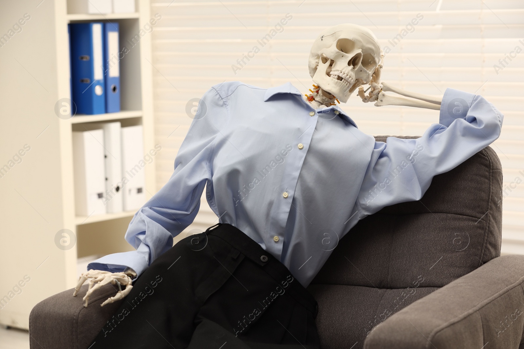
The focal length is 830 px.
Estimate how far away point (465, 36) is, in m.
2.718
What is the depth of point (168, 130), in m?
3.295
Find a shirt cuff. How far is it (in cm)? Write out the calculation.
Pixel: (120, 262)
Endpoints: (87, 264), (146, 261)
Span in pixels = √((146 - 87)² + (264 - 261)²) = 59 px
Actual span ≈ 14.4 cm
Depth = focal length × actual span / span in pixels = 830 × 14.4 / 59 = 202.6 cm
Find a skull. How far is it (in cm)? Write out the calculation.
Pixel: (344, 59)
Endpoints: (322, 88), (366, 28)
Span in pixels = √((366 - 322)² + (88 - 28)²) = 74 px
Actual span ≈ 19.4 cm
Depth = focal length × actual span / span in pixels = 830 × 19.4 / 74 = 217.6 cm
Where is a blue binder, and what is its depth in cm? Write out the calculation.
Pixel: (87, 67)
Endpoints: (86, 23), (89, 113)
Span in pixels = √((89 - 86)² + (113 - 23)²) = 90 px
Actual span ≈ 31.7 cm
Depth = focal length × actual span / span in pixels = 830 × 31.7 / 90 = 292.3 cm
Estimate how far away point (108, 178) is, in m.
3.019
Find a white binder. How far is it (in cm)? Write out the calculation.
Pixel: (112, 165)
Endpoints: (110, 122), (115, 212)
Span in pixels = √((115 - 110)² + (212 - 122)²) = 90 px
Actual span ≈ 32.9 cm
Depth = focal length × actual span / span in pixels = 830 × 32.9 / 90 = 303.4 cm
